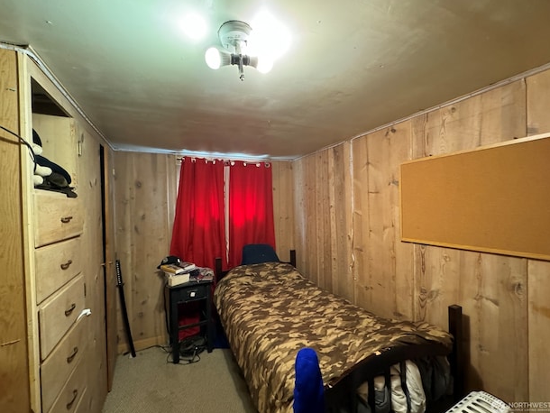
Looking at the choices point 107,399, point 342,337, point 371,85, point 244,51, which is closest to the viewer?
point 244,51

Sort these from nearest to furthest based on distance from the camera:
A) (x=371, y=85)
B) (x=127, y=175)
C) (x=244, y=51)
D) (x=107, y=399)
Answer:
(x=244, y=51) → (x=371, y=85) → (x=107, y=399) → (x=127, y=175)

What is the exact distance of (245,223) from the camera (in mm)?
3322

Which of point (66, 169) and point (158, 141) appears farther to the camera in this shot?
point (158, 141)

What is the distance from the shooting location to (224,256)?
3177mm

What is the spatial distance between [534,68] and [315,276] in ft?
8.72

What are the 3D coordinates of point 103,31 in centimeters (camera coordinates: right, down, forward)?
(-65, -66, 89)

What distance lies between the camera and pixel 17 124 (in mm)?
905

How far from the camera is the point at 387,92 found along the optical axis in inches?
57.8

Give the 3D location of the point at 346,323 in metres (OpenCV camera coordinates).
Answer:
(0.56, 0.91, 1.85)

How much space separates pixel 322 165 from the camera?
9.86 ft

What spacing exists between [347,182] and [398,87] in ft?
4.09

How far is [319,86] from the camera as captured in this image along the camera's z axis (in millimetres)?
1359

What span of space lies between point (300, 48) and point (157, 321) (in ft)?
10.5

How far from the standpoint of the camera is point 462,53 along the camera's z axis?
3.58ft

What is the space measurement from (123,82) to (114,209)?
1894mm

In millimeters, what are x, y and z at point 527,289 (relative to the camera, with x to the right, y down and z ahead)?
(1378, 455, 1302)

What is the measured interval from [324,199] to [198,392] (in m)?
2.34

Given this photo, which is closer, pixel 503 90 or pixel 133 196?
pixel 503 90

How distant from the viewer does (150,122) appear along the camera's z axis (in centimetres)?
190

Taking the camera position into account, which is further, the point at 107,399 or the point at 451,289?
the point at 107,399

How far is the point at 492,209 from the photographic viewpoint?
1419 mm

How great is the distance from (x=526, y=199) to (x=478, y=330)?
849 mm
